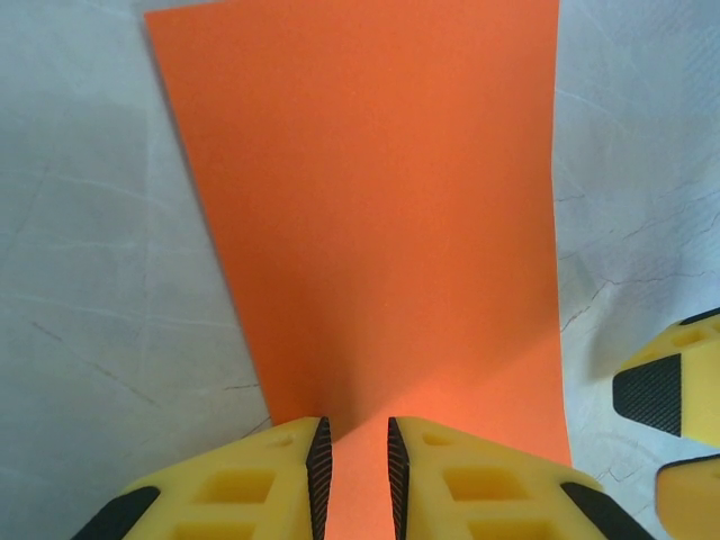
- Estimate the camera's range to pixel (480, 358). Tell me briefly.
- The estimated depth of pixel (480, 358) from the camera is 12 cm.
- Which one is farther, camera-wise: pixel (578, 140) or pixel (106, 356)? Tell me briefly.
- Of pixel (578, 140) and pixel (106, 356), the one with the larger depth is pixel (578, 140).
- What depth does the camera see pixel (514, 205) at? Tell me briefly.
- Measured from the camera, pixel (514, 205) is 12 cm away.
